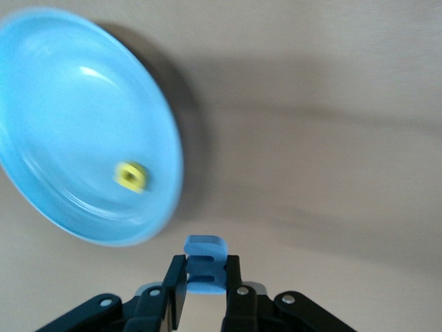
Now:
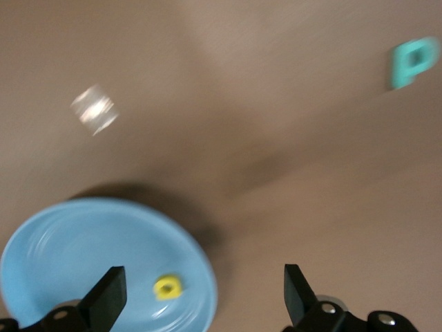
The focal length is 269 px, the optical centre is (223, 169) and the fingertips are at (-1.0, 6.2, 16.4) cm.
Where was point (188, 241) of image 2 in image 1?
[176, 146]
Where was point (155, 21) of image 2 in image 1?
out of view
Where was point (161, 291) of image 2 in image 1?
[123, 175]
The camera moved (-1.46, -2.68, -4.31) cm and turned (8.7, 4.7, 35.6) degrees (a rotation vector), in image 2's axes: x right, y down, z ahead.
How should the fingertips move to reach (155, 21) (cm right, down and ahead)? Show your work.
Match in image 1: out of view, so can't triangulate
Depth ≈ 19.6 cm
Right of the camera = (x - centre x) × depth / focal length = (155 - 223) × 19.6 / 269 = -5.0 cm
Down from the camera = (y - centre y) × depth / focal length = (21 - 169) × 19.6 / 269 = -10.8 cm
From the fingertips = (right, down, depth) - fingertips = (-5.0, -10.8, 19.6) - (-1.0, 6.2, 16.4) = (-4.0, -17.0, 3.2) cm
Between the fingers? no
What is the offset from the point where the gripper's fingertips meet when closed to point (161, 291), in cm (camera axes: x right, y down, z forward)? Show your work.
Match in image 1: (123, 175)
Lens distortion: small
Without the rotation = (123, 175) rotated by (-8.7, -4.7, -35.6) degrees = (131, 283)
Parallax in x = 131 - 161 = -30 px
Pixels from centre = 131 - 223 = -92 px
Depth = (focal length × move right - pixels from centre × move ahead) / parallax = (269 × (-1.46) - (-92) × (-4.31)) / (-30) = (-392.74 - 396.52) / (-30) = -789.26 / (-30) = 26.3 cm
Right of the camera ≈ -6.0 cm
Down from the camera ≈ 12.1 cm
From the fingertips = (right, down, depth) - fingertips = (-6.0, 12.1, 26.3) - (-1.0, 6.2, 16.4) = (-5.0, 5.9, 9.9) cm
Between the fingers? no
